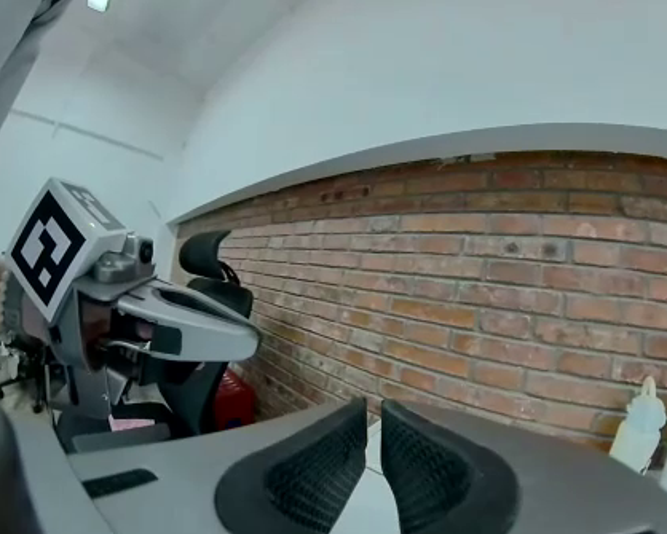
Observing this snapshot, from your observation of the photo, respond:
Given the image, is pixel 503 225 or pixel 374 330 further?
pixel 374 330

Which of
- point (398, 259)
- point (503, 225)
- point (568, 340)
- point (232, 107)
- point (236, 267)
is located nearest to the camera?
point (568, 340)

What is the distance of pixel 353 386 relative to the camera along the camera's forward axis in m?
0.718

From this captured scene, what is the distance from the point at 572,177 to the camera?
1.300ft

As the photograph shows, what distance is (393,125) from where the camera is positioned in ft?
1.984

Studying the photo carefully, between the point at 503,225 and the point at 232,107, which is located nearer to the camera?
the point at 503,225

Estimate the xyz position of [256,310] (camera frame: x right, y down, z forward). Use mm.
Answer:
(-388, 212, 1176)

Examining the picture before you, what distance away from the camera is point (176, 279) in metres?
2.440

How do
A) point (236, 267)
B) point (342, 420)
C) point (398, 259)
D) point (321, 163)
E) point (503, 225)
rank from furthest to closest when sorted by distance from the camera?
point (236, 267)
point (321, 163)
point (398, 259)
point (503, 225)
point (342, 420)

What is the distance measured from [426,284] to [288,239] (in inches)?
26.96

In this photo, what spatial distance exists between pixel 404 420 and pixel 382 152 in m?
0.708

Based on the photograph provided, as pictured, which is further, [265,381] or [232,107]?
[232,107]

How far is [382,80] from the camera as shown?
0.665 metres

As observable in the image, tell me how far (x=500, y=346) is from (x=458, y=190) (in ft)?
1.420

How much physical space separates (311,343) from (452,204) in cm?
67.6

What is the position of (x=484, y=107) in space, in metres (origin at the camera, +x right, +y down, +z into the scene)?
(0.339, -0.382, 0.435)

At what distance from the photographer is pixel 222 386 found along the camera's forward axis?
107.5 centimetres

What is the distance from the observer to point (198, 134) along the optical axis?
2.446 meters

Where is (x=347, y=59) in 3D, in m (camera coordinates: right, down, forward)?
(0.029, -0.856, 0.819)

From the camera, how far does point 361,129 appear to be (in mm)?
682

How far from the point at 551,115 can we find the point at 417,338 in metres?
0.631

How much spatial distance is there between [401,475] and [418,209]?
2.273 feet

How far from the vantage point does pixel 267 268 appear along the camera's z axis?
3.835 ft
